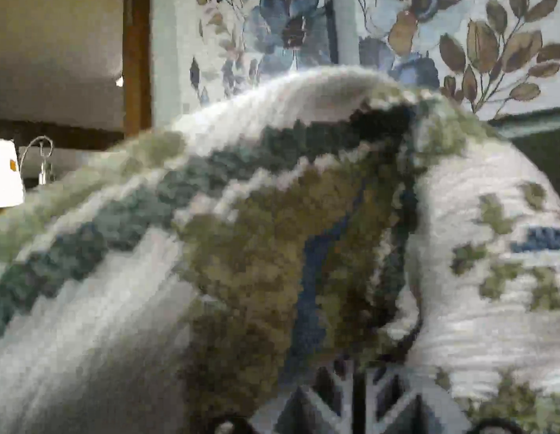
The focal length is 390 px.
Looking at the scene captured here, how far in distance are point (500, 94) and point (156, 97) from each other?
5.311 feet

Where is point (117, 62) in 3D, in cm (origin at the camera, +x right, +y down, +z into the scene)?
(-138.5, -129.9, 335.4)

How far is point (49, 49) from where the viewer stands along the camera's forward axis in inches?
117.87

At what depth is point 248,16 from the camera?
144.2cm

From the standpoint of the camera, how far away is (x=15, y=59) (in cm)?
304.8

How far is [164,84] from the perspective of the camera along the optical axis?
1919 mm

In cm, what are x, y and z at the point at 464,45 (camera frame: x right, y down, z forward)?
(45.3, -44.5, 90.2)

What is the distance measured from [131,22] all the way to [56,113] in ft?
9.44

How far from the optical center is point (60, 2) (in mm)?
2420

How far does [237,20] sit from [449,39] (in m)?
0.86

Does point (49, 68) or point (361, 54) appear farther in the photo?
point (49, 68)

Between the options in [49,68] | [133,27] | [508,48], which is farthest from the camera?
[49,68]

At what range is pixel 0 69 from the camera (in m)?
3.15

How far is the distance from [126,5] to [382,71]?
1.63 meters

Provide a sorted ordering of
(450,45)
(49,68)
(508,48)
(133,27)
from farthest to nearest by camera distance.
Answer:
(49,68) → (133,27) → (450,45) → (508,48)

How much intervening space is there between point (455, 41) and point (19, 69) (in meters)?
3.62

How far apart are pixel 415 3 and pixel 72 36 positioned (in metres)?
2.77

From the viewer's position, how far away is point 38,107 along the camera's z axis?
13.516 ft

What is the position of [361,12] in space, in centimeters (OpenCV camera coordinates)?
(22.5, -61.2, 111.1)

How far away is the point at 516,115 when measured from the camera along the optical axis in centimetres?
82.4

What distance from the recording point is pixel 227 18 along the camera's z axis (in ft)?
4.98

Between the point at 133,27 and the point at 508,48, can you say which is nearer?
the point at 508,48

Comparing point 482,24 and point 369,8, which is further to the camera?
point 369,8
